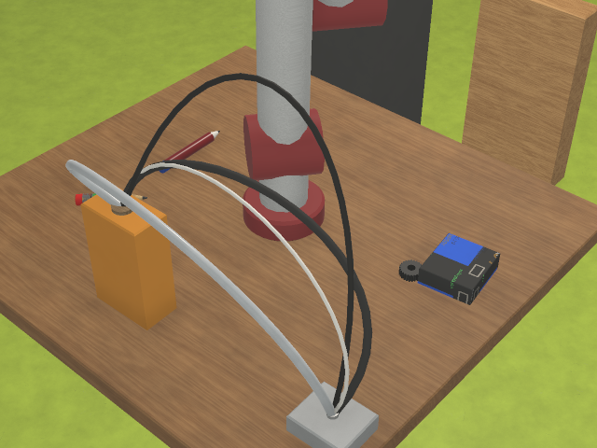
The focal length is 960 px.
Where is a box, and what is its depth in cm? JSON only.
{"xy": [458, 269], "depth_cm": 122.2}
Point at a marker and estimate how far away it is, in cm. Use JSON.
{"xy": [192, 147], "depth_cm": 145.0}
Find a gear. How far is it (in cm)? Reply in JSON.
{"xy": [409, 270], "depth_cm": 125.9}
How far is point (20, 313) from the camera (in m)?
1.198
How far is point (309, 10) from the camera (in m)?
1.109
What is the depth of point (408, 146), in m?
1.480
